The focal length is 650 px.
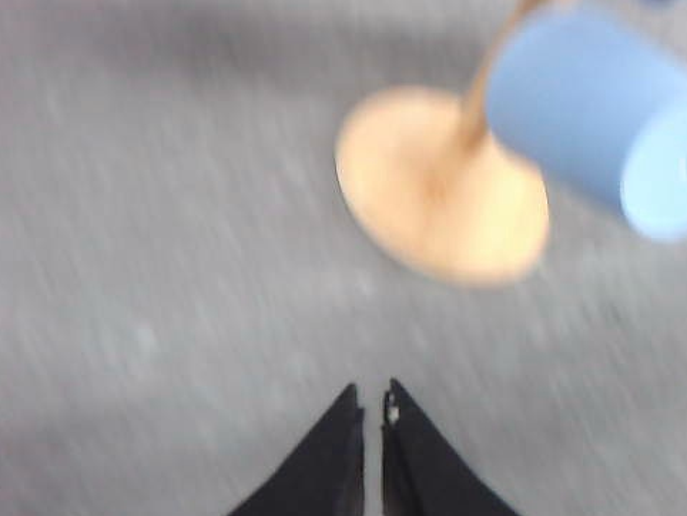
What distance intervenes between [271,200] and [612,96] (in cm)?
21.0

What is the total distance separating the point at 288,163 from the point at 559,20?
19.0cm

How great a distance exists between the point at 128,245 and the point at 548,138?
0.223m

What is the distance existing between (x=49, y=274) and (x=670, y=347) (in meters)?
0.375

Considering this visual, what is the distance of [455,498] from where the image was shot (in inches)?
3.32

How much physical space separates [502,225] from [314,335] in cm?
15.5

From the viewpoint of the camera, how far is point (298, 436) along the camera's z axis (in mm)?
319

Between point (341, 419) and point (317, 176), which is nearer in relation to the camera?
point (341, 419)

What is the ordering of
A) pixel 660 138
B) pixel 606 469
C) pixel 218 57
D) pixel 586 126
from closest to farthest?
1. pixel 660 138
2. pixel 586 126
3. pixel 606 469
4. pixel 218 57

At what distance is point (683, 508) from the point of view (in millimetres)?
351

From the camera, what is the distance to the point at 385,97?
1.608 feet

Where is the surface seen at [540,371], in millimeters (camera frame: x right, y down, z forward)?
(117, 67, 380)

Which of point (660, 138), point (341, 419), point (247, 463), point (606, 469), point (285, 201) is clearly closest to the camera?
point (341, 419)

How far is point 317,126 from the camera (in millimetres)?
450

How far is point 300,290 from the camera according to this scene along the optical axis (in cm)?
36.8

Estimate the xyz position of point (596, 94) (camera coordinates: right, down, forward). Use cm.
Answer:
(10.6, -6.8, 26.6)

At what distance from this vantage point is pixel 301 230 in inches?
15.48

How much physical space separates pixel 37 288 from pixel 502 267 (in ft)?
0.866

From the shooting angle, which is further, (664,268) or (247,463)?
(664,268)

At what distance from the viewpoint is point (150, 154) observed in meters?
0.396

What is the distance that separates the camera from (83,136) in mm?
391

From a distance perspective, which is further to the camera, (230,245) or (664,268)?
(664,268)

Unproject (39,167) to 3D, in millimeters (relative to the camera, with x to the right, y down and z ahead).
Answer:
(-169, -50, 369)
